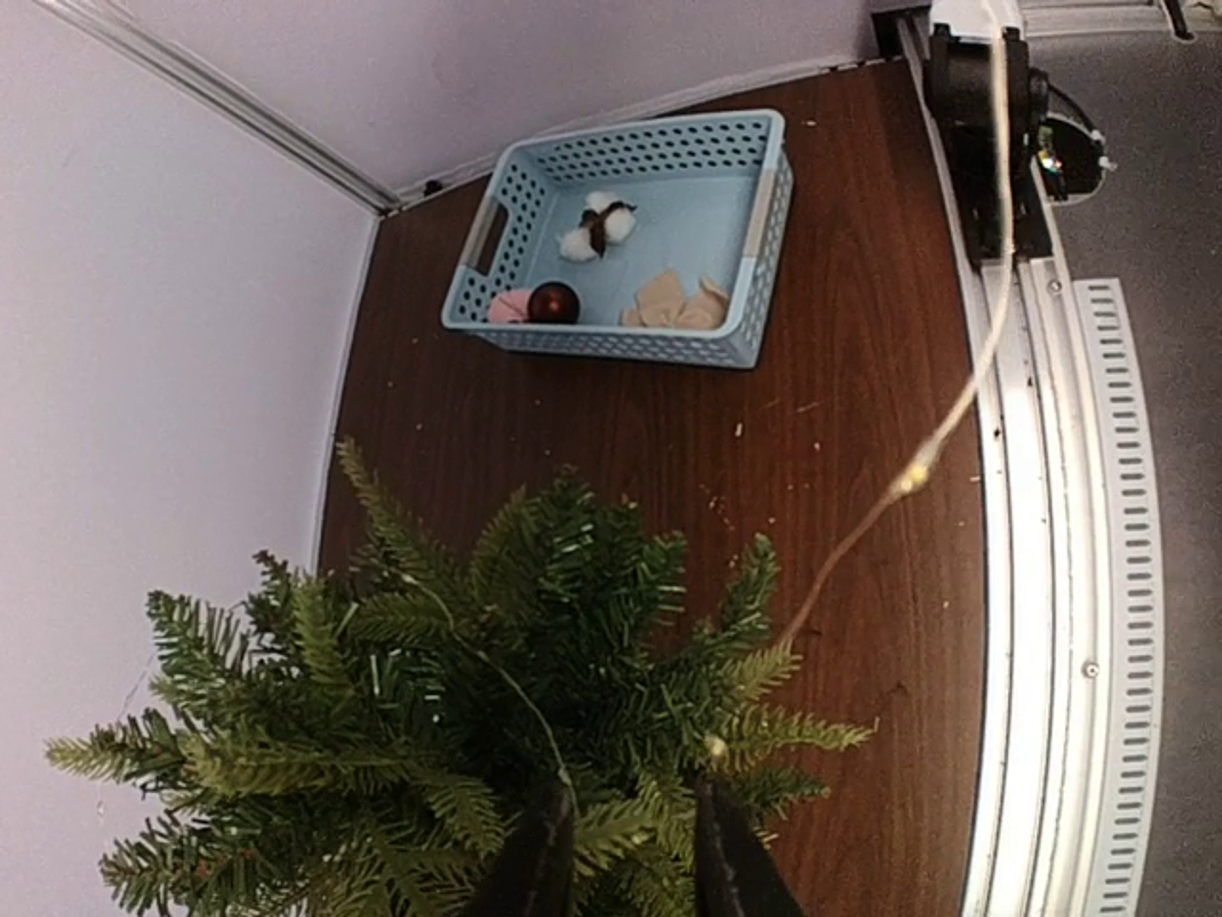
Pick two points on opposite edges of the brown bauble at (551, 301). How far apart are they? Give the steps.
True size: about 4.5 cm
Edge pixels: (529, 301), (579, 303)
Size in pixels = sqrt((579 - 529)^2 + (303 - 301)^2) = 50 px
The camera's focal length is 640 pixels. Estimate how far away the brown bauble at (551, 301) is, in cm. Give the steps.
Distance from the camera = focal length * true size / size in pixels = 640 * 4.5 / 50 = 57.6 cm
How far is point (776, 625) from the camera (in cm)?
44.9
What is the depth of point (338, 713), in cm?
16.1
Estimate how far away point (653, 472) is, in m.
0.524
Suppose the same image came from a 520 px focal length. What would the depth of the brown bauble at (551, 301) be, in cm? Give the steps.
Distance from the camera = focal length * true size / size in pixels = 520 * 4.5 / 50 = 46.8 cm
